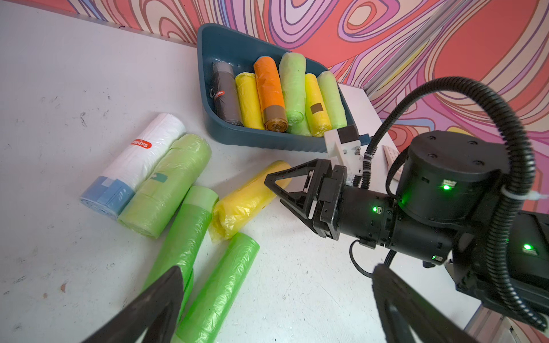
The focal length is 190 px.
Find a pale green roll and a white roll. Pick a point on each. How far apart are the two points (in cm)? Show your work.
Pale green roll: pixel (169, 183), depth ≈ 23.8 cm
White roll: pixel (142, 154), depth ≈ 24.6 cm
Gap in the image plane ≈ 5.2 cm
Depth gap = 24.6 - 23.8 = 0.8 cm
Total distance = √(gap in the image plane² + depth gap²) = √(5.2² + 0.8²) = 5.3 cm
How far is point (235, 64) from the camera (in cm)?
45.4
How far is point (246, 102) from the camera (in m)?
0.37
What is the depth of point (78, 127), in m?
0.26
